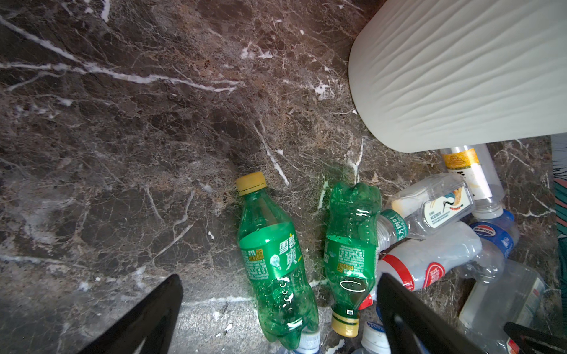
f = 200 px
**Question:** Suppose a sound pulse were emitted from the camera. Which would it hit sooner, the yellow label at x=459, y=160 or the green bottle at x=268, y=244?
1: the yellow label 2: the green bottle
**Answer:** 2

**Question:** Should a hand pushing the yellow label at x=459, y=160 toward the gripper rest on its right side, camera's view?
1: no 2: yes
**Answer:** 2

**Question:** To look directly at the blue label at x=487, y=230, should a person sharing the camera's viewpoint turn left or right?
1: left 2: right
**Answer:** 2

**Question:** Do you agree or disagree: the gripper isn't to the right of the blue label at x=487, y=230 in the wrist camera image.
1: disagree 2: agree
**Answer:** 2

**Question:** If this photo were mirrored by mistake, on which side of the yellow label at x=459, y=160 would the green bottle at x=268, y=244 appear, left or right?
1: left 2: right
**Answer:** 2

